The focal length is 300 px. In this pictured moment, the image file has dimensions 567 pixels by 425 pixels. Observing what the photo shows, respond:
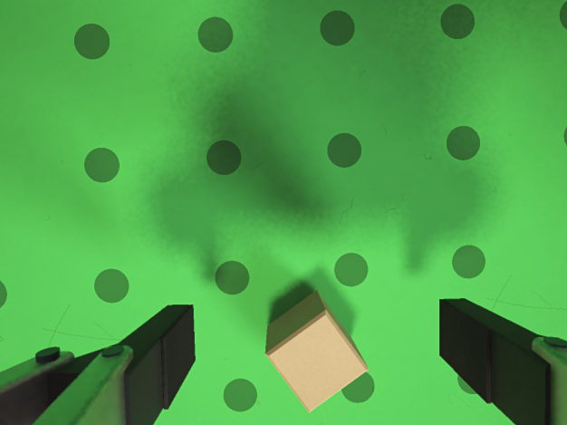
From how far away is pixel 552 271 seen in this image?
154mm

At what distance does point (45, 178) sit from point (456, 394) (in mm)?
232

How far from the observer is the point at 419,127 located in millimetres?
151

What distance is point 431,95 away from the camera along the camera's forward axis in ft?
0.493

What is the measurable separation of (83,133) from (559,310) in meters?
0.253

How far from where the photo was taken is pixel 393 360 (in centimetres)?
15.4

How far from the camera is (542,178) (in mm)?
153

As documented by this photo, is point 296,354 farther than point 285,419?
No

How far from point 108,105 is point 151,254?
0.247 feet

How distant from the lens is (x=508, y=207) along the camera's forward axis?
15.3 cm

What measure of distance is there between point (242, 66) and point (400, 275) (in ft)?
0.426

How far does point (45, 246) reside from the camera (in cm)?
14.8

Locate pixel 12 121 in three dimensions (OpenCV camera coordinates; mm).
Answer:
(-131, -44, 146)

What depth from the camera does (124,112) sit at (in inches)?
5.80

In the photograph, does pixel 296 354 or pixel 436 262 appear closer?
pixel 296 354

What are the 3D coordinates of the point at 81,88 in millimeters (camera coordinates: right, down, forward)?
(-98, -60, 147)

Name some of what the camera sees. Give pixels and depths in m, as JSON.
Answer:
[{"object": "block", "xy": [313, 352], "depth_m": 0.122}]
